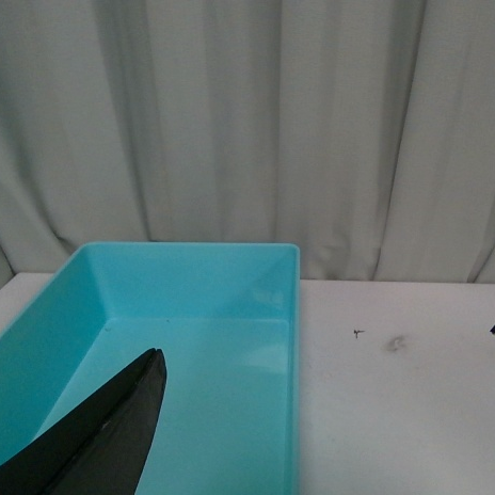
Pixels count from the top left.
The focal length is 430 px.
From the fingertips, the distance to the turquoise bin at (260, 268) comes to 38.4 centimetres.
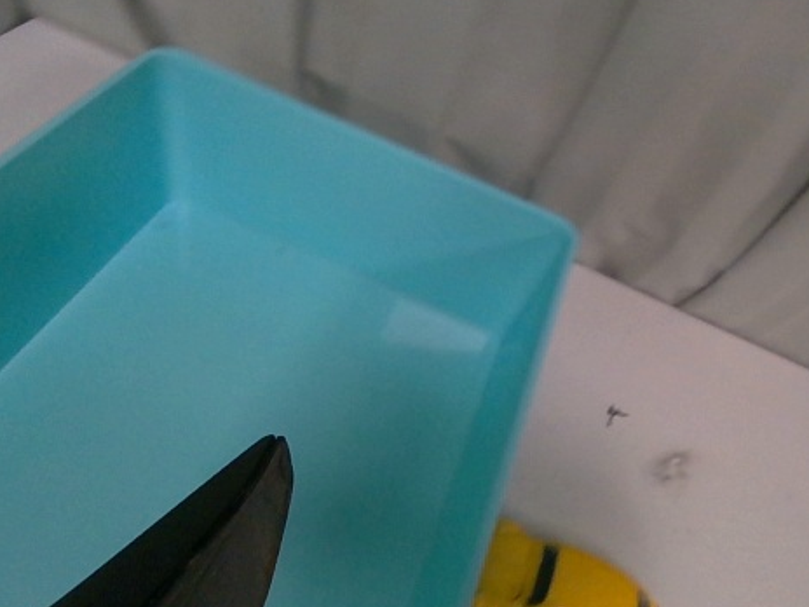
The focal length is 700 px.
From the fingertips, the distance to the turquoise box at (204, 339) comes to 32.5 centimetres.
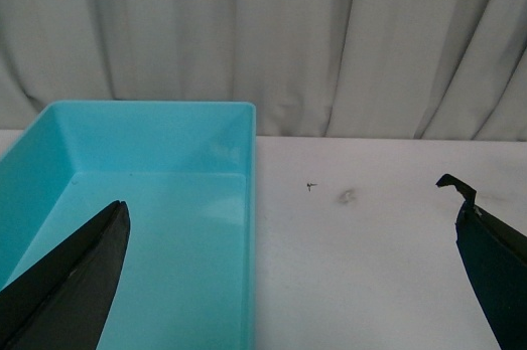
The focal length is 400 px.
From the fingertips, the distance to the bin at (152, 213) comes to 38.6 centimetres.
